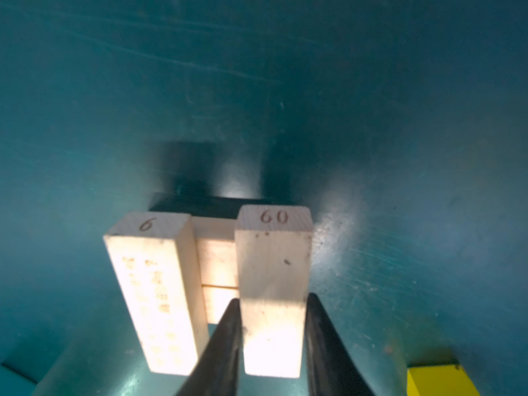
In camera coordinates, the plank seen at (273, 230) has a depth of 7 centimetres.
